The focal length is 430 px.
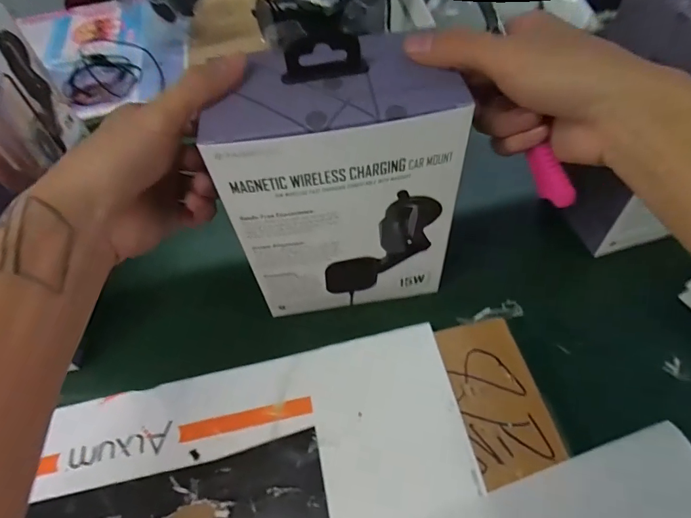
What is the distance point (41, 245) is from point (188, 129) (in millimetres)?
95

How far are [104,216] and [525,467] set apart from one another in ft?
1.002

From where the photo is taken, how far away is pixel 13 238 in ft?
0.658

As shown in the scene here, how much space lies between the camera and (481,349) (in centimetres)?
34.3

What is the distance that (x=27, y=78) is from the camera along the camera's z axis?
1.227 feet

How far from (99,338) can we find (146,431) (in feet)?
0.365

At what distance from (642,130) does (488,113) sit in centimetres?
8.7

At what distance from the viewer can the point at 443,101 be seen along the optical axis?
23.5 cm

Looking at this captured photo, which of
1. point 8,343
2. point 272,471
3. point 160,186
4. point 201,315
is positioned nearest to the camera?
point 8,343

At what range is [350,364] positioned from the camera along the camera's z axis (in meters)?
0.341

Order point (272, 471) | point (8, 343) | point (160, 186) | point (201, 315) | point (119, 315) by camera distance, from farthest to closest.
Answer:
point (201, 315), point (119, 315), point (272, 471), point (160, 186), point (8, 343)

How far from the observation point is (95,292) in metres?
0.232

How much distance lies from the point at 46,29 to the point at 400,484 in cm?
86.8

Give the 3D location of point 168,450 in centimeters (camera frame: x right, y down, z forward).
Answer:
(-12.9, 14.0, 31.8)

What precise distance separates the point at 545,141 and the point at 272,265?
20.2cm

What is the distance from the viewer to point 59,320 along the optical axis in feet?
0.690

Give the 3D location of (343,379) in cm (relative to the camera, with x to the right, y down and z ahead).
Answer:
(-0.2, 9.3, 33.6)

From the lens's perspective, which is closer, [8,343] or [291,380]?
[8,343]

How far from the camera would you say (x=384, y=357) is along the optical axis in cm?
34.0

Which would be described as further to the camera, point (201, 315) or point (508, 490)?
point (201, 315)

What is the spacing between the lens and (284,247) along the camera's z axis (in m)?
0.307

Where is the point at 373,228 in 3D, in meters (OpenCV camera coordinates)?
(0.019, -0.021, 0.303)

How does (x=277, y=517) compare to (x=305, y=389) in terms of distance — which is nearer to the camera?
(x=277, y=517)
